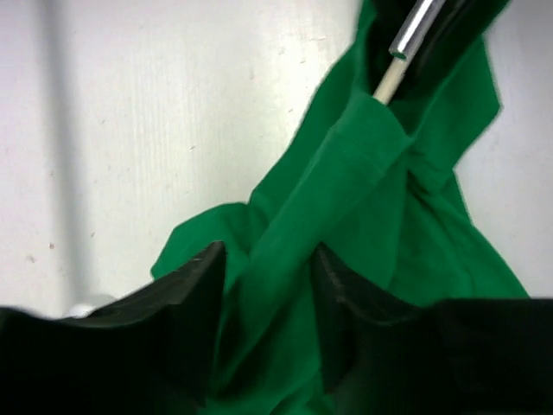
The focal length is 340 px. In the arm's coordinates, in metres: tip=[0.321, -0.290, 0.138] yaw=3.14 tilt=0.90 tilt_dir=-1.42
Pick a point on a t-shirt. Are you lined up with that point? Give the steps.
T-shirt: at (346, 190)
Where the gripper would land if lowered straight down: (265, 249)
Error right in the picture ~ 0.035 m
Error up in the picture ~ 0.026 m
Picture right, in the arm's axes = (cos(yaw), sin(yaw)) = (cos(3.14), sin(3.14)) = (-1.000, 0.002)
Picture up, in the arm's axes = (-sin(yaw), cos(yaw)) = (-0.002, -1.000)
Move = error right * picture right + error up * picture up = 0.035 * (-1.000, 0.002) + 0.026 * (-0.002, -1.000) = (-0.035, -0.026) m
Target = tip + move = (0.321, -0.290) + (-0.035, -0.026) = (0.286, -0.316) m
Length of the move = sqrt((-0.035)**2 + (-0.026)**2) = 0.044 m
Lined up (within 0.02 m)? 0.044 >= 0.02, so no
